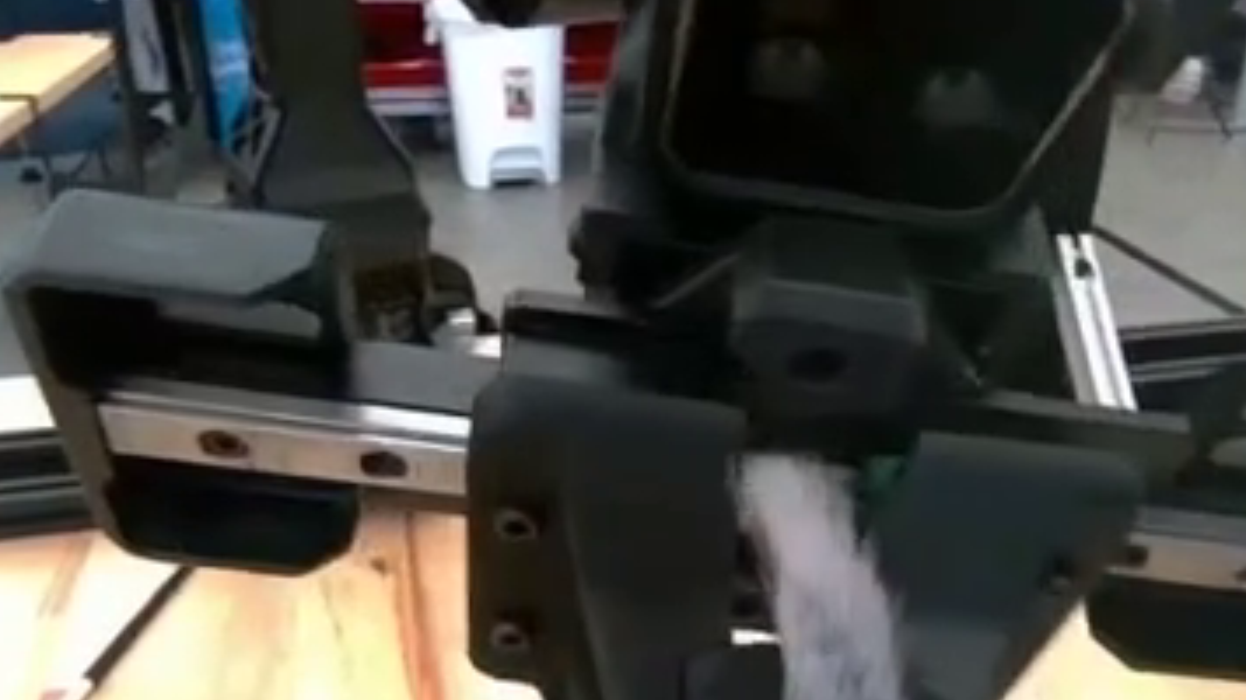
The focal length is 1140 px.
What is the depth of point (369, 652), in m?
0.445
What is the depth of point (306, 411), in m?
0.137
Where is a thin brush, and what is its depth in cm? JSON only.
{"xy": [810, 572], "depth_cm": 11.3}
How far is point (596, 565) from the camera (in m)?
0.123
